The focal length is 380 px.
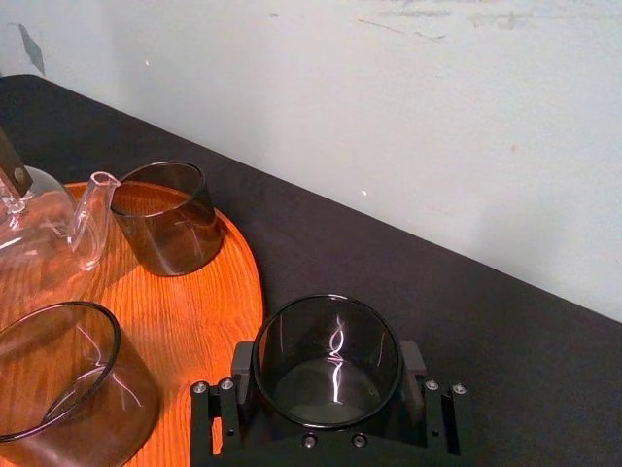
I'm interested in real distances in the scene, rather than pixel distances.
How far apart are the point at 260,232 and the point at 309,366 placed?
0.15m

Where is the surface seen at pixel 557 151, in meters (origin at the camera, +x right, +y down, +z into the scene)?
(0.144, -0.052, 0.224)

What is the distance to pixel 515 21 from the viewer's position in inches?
7.96

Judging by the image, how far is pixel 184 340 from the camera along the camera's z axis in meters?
0.24

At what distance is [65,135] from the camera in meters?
0.50

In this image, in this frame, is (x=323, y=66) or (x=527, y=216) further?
(x=323, y=66)

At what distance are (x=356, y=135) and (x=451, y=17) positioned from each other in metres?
0.11

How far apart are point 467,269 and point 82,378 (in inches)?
10.53

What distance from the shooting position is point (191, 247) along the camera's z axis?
0.28 meters

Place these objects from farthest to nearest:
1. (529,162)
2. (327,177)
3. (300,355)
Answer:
1. (327,177)
2. (529,162)
3. (300,355)

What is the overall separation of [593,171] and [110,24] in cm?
50.8

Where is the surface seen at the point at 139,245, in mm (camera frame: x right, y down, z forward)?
(-124, 4, 271)

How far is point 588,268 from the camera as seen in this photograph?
25.0 centimetres

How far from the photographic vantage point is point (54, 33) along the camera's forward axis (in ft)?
1.83

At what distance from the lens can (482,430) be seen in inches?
7.81

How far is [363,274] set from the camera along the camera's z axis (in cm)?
28.7

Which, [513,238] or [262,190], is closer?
[513,238]

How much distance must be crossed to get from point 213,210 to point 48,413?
0.528 ft

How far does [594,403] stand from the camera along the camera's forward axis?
0.676 ft

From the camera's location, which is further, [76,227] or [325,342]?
[76,227]

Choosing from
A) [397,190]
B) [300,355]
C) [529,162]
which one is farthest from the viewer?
[397,190]

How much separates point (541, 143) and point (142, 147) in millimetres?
422

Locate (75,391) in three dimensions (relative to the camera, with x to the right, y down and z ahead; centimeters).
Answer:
(-13.8, 8.9, 22.0)
